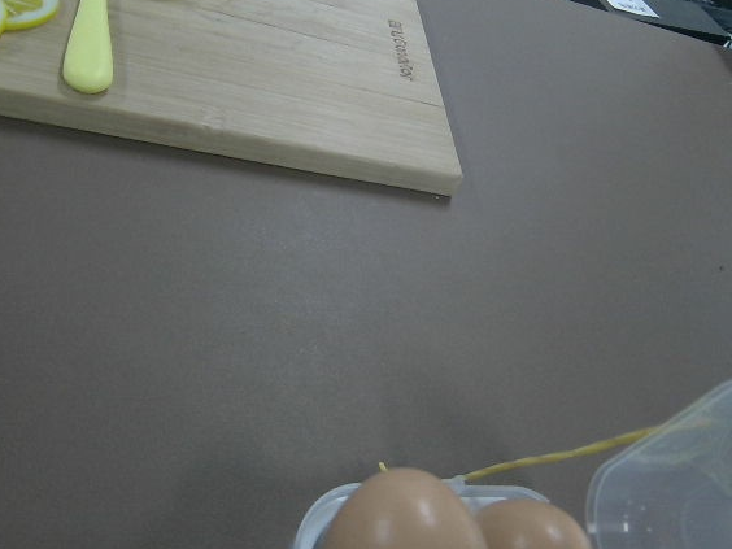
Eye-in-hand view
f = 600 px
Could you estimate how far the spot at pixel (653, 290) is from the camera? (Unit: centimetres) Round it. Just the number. 37
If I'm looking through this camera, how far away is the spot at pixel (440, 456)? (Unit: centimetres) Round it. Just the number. 26
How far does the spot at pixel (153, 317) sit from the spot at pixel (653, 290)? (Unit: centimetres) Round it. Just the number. 29
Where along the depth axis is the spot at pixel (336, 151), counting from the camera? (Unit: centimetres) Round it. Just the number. 33
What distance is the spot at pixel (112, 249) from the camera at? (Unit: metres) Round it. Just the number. 0.26
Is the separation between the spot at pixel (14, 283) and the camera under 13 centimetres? Nope.
